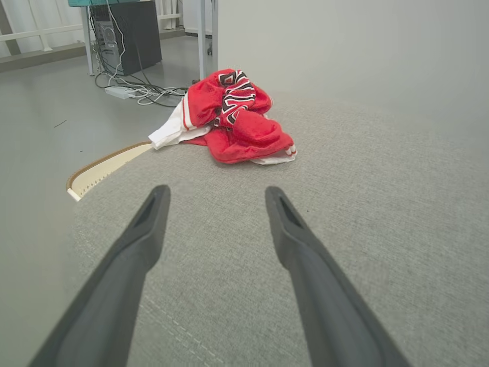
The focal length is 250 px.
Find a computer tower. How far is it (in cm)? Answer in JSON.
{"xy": [136, 16], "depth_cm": 153.4}
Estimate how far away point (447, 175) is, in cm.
25.7
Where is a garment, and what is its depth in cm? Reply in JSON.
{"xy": [217, 120], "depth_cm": 32.3}
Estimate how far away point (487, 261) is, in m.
0.178
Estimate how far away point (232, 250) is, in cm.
20.5
